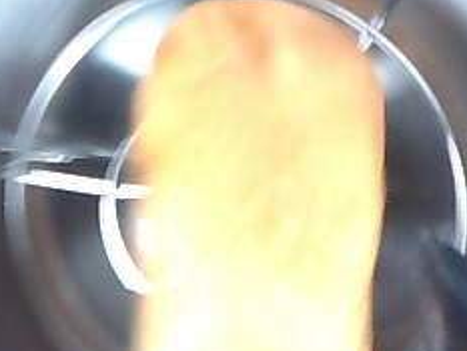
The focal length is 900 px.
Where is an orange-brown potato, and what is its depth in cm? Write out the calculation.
Location: (261, 97)
Endpoints: (138, 230), (379, 233)
Span in pixels = √((379 − 138)² + (233 − 230)²) = 241 px
Real span ≈ 5.1 cm
Depth = focal length × real span / span in pixels = 900 × 5.1 / 241 = 19.0 cm
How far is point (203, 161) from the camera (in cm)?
19.2
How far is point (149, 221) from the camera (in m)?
0.195
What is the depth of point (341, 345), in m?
0.186
